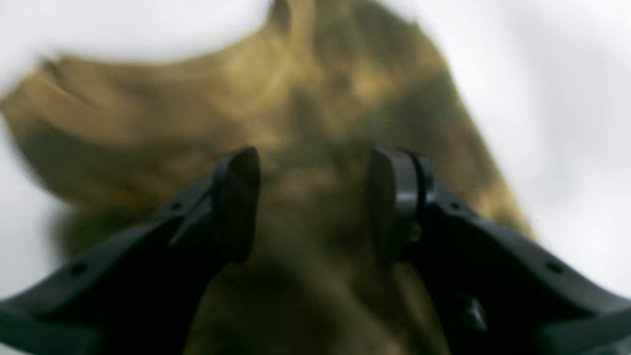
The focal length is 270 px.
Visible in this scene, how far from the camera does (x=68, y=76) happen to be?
16.6 centimetres

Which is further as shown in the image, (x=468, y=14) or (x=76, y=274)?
(x=468, y=14)

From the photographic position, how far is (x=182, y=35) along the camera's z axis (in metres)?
0.176

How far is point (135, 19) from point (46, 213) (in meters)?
0.135

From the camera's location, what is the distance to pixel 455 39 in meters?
0.178

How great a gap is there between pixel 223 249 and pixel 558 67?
0.738 ft

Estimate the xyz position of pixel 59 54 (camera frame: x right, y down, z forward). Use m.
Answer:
(-0.171, -0.082, 0.171)

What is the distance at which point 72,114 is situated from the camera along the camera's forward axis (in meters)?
0.152

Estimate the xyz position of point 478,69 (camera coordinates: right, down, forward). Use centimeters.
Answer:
(10.2, -7.2, 17.3)

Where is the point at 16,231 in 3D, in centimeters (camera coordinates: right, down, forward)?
(-16.5, 2.8, 14.1)

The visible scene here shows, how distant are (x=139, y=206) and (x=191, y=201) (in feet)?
0.213

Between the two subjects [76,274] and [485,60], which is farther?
[485,60]

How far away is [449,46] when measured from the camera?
0.177 m

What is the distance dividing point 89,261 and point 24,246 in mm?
137

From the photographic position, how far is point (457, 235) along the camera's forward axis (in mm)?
73

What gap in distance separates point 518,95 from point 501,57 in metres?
0.028

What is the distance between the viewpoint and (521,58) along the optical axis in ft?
0.569

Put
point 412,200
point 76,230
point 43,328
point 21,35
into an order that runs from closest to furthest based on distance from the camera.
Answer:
point 43,328 → point 412,200 → point 76,230 → point 21,35

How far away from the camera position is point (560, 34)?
0.178 metres

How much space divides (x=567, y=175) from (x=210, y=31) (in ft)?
0.790

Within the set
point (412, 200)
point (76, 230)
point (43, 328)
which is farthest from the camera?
point (76, 230)

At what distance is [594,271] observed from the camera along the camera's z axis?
0.483ft
